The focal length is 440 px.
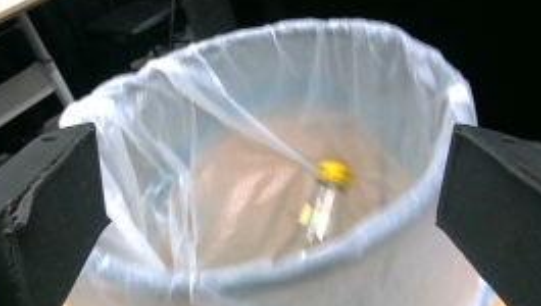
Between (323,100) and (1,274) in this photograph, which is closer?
(1,274)

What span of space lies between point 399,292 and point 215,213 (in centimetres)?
19.4

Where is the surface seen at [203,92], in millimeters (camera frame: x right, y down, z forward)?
(-53, -47, 348)

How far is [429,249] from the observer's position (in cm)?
19.4

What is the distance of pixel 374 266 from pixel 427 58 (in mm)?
154

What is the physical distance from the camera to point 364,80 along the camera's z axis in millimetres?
328

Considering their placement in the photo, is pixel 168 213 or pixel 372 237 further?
pixel 168 213

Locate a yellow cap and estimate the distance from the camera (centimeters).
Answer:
(333, 172), 35.7 centimeters

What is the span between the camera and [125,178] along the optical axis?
308mm

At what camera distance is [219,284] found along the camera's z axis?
168 mm

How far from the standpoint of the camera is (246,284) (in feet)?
0.55

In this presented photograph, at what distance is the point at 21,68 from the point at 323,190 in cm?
194.5

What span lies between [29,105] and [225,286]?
72.99 inches

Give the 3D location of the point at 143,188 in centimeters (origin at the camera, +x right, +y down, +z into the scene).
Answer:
(-9.6, 2.7, 33.0)

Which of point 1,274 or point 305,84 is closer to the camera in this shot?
point 1,274

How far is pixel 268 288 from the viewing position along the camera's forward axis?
17.0 cm

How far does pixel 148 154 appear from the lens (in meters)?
0.33

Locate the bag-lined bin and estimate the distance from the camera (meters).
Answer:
(272, 227), 0.362 meters

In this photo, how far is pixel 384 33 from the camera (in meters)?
0.30
